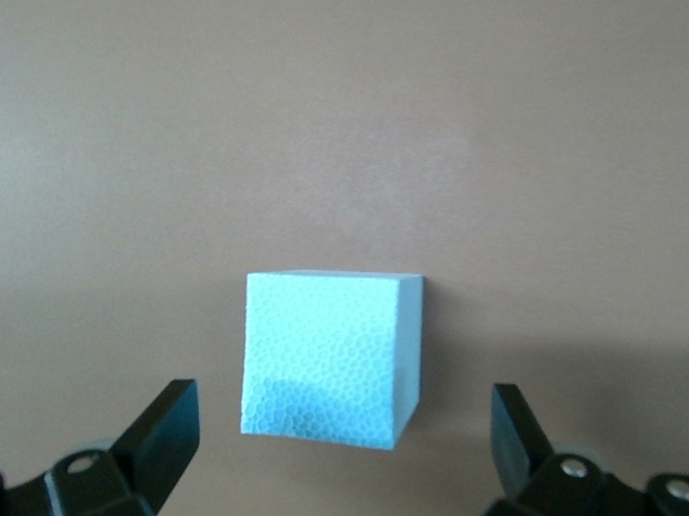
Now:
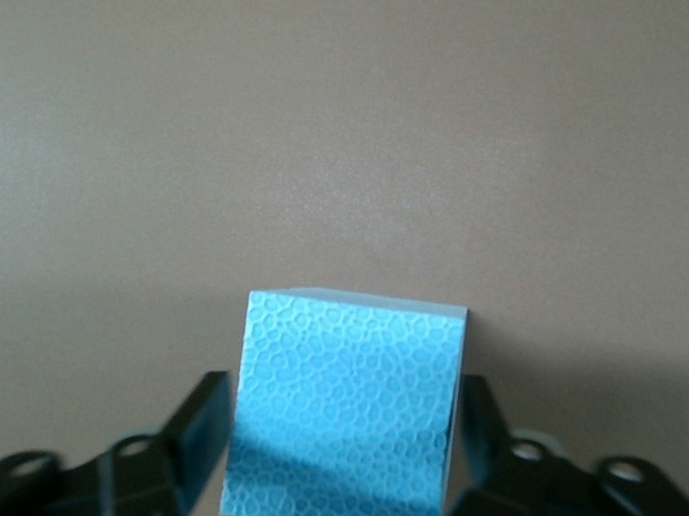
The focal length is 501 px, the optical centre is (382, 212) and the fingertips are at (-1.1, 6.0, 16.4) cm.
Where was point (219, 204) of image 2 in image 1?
[221, 203]
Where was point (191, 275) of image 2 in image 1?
[202, 261]
